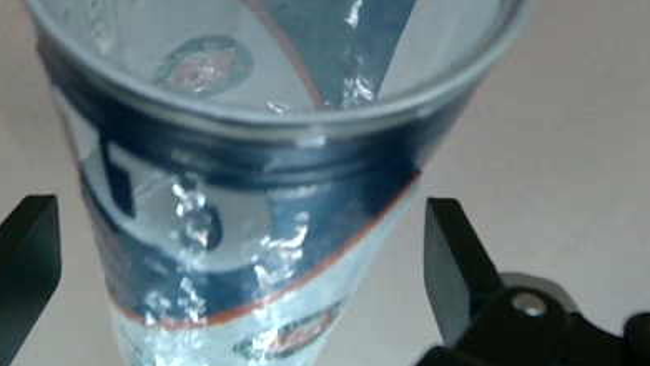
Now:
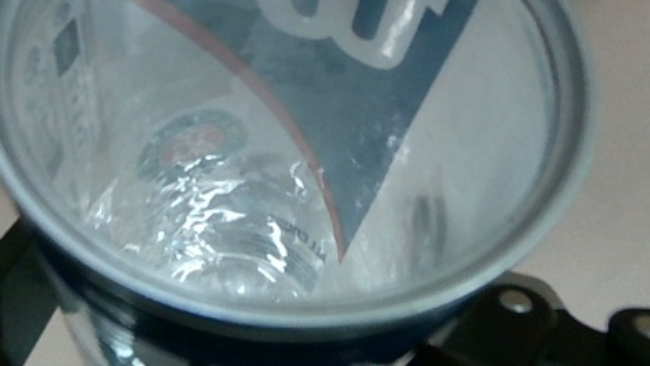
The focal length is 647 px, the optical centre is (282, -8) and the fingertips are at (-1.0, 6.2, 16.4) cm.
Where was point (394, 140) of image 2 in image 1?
[384, 61]
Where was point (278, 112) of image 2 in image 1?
[280, 39]
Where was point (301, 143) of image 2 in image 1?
[301, 70]
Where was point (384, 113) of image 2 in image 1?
[375, 37]
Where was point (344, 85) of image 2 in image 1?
[340, 10]
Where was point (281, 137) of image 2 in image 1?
[283, 64]
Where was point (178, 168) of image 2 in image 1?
[189, 92]
